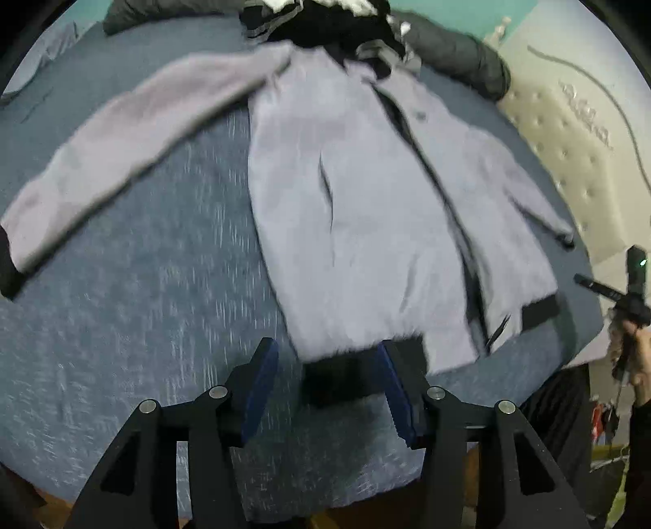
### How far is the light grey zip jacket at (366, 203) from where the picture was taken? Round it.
Looks like 0.25 metres.

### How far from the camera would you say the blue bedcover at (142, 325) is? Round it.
Looks like 0.15 metres.

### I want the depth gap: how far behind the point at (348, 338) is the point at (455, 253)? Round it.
0.07 metres.

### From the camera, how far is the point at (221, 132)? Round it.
Looks like 0.25 metres.

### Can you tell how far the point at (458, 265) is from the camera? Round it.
The point at (458, 265) sits about 0.25 metres away.

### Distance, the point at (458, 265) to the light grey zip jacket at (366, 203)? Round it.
0.12 metres or so.

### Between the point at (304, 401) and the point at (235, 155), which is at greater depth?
That's the point at (235, 155).

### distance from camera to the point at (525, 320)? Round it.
Approximately 0.29 metres.

